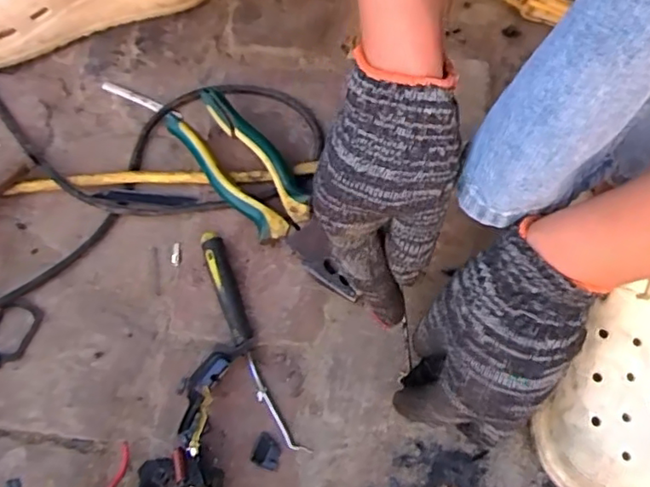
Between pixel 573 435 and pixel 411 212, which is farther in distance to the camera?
pixel 573 435

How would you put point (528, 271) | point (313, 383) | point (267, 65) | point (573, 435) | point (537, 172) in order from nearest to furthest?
1. point (537, 172)
2. point (528, 271)
3. point (573, 435)
4. point (313, 383)
5. point (267, 65)

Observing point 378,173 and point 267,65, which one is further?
point 267,65

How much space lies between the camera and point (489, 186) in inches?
11.11

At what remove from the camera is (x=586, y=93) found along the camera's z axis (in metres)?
0.212

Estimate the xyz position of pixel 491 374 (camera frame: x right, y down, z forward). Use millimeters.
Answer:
(85, 66, 297)

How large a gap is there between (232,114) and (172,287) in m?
0.136

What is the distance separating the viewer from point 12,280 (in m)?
0.434

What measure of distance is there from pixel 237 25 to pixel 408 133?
0.297m

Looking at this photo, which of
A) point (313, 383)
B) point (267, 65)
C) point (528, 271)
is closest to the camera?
point (528, 271)

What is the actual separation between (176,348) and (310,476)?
126 millimetres

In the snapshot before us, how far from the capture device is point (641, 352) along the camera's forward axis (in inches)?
13.37

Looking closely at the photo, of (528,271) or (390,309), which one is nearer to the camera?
(528,271)

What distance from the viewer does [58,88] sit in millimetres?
496

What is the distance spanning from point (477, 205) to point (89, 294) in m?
0.284

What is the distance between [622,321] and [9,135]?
1.544ft

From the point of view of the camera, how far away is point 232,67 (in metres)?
0.503

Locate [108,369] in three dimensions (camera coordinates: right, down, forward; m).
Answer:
(-0.146, 0.086, 0.405)

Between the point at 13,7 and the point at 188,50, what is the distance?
0.134 m

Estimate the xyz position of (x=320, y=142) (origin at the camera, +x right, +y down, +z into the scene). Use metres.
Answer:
(-0.003, -0.080, 0.468)

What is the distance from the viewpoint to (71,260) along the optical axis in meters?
0.437

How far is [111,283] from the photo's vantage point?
43.1 cm

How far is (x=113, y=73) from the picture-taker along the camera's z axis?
0.498m
